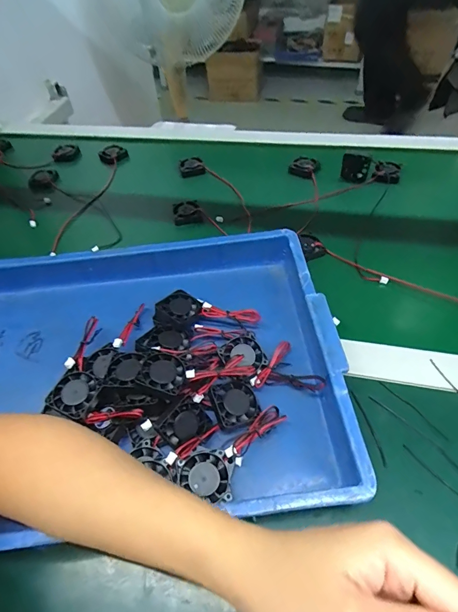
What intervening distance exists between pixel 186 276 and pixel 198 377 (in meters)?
0.157

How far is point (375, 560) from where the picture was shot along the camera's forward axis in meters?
0.173

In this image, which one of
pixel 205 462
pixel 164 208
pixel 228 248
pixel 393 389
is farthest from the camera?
pixel 164 208

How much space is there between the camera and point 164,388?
328 mm

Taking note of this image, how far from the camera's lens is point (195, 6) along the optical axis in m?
1.078

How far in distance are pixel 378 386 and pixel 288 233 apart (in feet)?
0.628

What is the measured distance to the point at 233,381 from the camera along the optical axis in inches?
13.88

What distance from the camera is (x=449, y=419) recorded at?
34.1 cm

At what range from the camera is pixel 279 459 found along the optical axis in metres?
0.330

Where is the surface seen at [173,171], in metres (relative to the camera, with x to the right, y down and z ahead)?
(-0.112, -0.272, 0.774)

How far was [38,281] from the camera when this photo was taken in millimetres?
460

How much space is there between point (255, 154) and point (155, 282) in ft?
1.203

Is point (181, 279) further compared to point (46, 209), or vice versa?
point (46, 209)

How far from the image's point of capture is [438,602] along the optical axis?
16.6 centimetres

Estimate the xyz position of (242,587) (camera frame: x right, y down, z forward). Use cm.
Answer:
(0.7, 13.5, 18.4)

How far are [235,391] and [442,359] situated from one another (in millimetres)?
208

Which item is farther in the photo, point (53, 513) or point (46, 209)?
point (46, 209)

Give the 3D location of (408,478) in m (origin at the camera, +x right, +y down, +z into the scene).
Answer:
(0.148, 0.142, 0.316)

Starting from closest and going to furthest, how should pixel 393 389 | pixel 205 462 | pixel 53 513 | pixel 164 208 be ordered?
pixel 53 513 < pixel 205 462 < pixel 393 389 < pixel 164 208

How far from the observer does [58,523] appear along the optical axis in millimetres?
251

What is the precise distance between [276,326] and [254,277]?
0.074m

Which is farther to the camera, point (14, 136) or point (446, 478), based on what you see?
point (14, 136)

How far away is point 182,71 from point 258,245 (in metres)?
1.243
